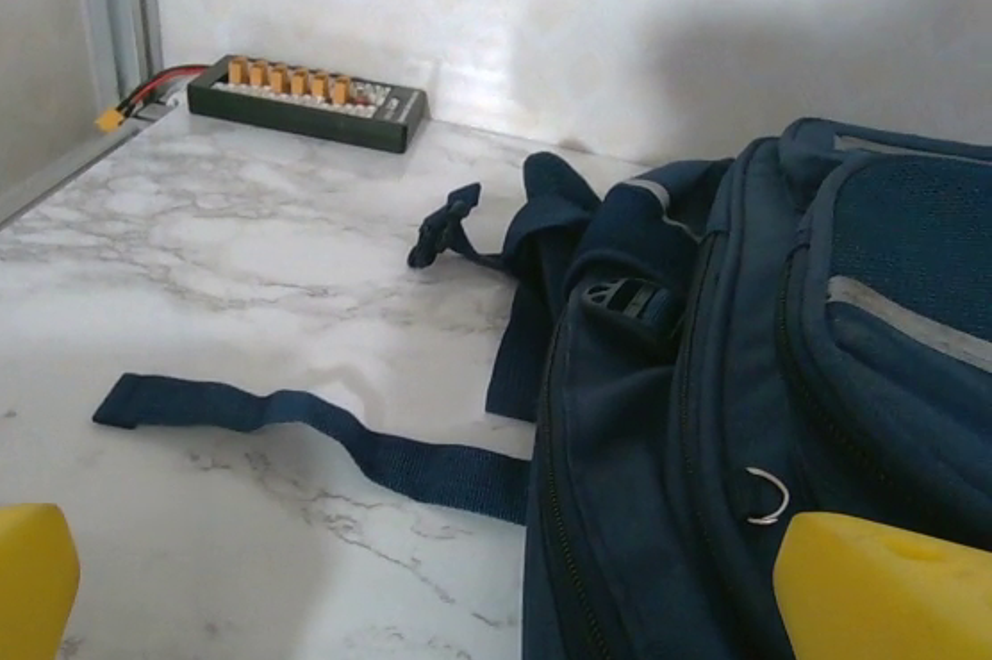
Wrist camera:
**how far away is the connector board near (305, 99) from the camera in this shot
Report lengths in mm. Tell me briefly.**
The connector board near (305, 99) sits 447 millimetres from the camera.

**how far away is the loose strap near (295, 407) from the camera in this shot
Report lengths in mm. Tell me briefly.**
The loose strap near (295, 407) sits 249 millimetres from the camera.

**Is the gripper currently to the right of the connector board near (305, 99), so that it must move left? Answer yes or no.**
yes

**left/right distance from the fingertips to the loose strap near (295, 407)
Report lengths in mm. Answer in a sentence.**
The left-right offset of the loose strap near (295, 407) with respect to the end effector is 47 millimetres left.

